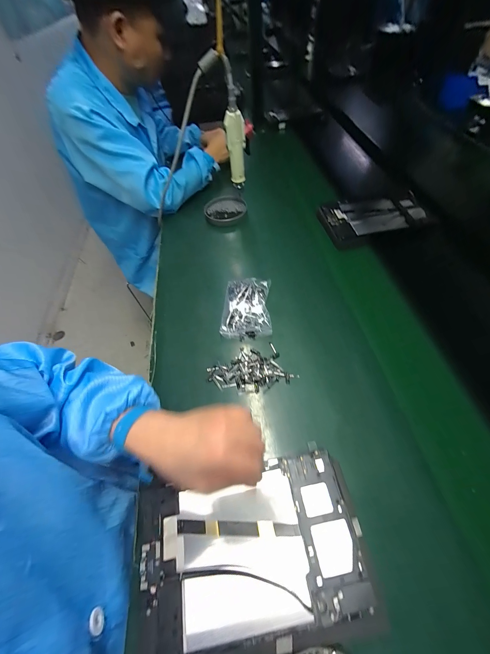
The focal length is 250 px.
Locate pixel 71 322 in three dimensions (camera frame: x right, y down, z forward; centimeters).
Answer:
(-106.8, -3.0, 153.5)

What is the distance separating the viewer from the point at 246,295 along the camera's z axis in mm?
508

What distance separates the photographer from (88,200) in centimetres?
74.6

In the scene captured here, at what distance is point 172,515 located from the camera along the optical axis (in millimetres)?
302

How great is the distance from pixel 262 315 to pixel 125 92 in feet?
2.289

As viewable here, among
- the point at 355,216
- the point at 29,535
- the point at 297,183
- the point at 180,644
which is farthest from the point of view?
the point at 297,183

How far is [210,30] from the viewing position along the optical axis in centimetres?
65.0

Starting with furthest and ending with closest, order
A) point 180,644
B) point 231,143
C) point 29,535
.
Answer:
1. point 231,143
2. point 180,644
3. point 29,535

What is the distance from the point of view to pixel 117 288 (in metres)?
1.569

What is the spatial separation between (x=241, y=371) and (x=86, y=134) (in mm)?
648

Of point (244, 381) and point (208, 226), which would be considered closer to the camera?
point (244, 381)

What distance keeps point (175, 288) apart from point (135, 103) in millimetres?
555

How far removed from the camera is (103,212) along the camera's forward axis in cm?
77.6

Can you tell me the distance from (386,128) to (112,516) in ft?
4.993

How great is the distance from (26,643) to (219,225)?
69.3cm

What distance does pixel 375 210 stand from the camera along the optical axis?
643 mm

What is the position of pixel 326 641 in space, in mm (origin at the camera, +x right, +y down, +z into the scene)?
(78, 303, 240)

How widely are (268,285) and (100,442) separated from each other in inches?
15.24

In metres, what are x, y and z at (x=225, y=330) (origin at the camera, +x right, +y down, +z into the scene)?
(-0.036, 0.007, 0.466)

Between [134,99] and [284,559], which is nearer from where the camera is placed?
[284,559]

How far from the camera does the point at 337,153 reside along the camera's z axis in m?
1.145

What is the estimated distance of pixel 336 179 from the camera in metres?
1.203

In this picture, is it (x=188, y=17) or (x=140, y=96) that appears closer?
(x=188, y=17)
